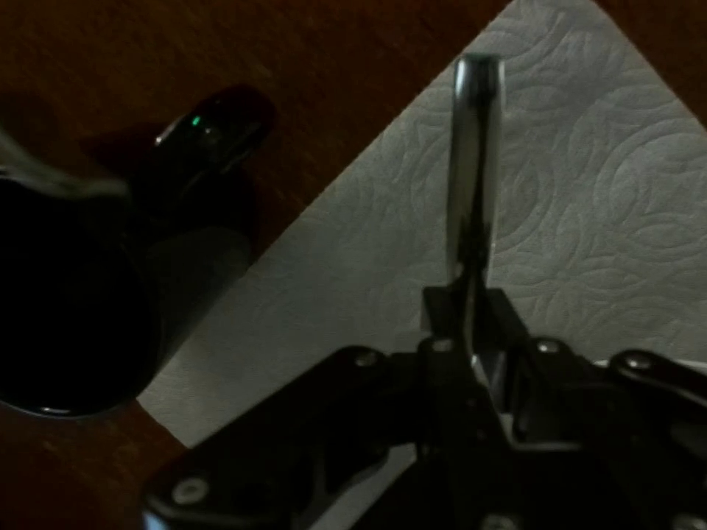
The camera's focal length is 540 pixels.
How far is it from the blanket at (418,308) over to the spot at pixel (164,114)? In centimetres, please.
I don't see any blanket in this image.

